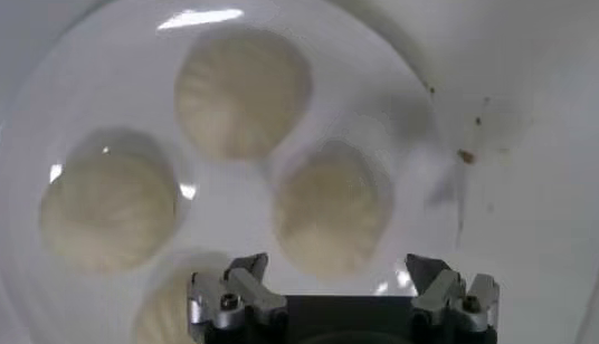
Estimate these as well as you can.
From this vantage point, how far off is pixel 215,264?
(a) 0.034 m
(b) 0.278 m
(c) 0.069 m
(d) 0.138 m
b
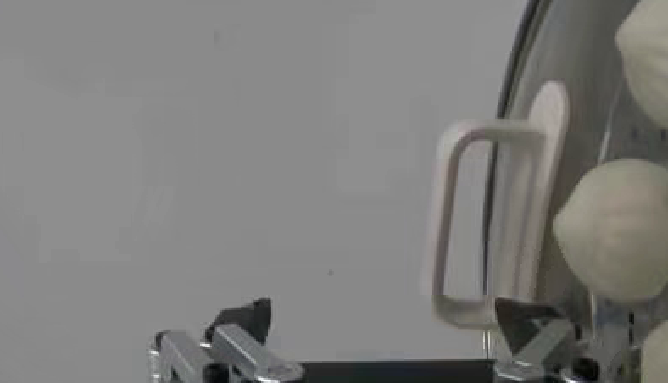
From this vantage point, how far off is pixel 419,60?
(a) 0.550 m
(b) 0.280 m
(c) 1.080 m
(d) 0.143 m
a
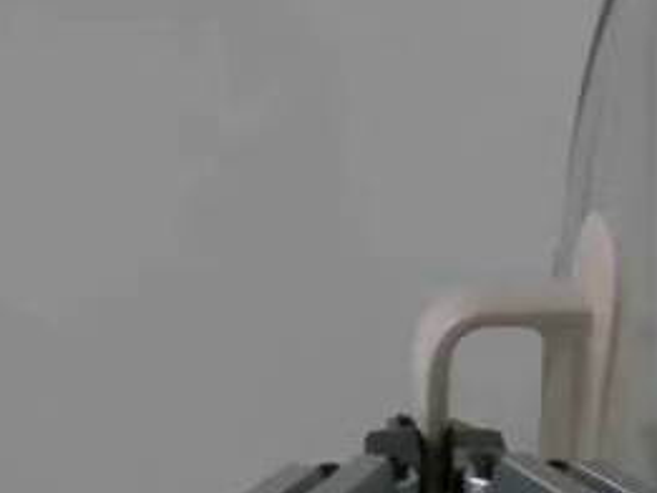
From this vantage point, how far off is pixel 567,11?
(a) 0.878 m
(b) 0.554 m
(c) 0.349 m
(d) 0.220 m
b
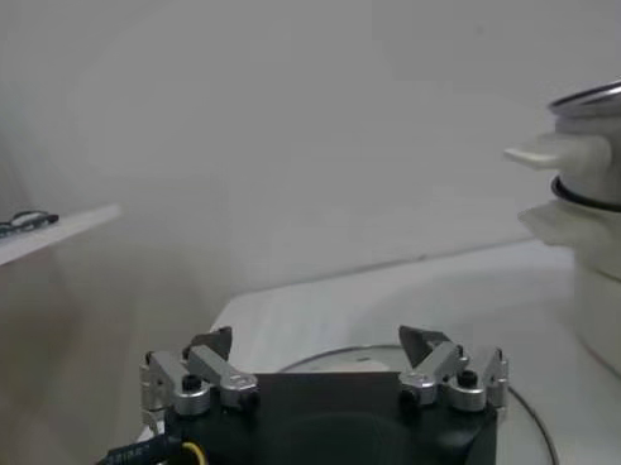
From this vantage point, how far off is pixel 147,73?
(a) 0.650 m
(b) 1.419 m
a
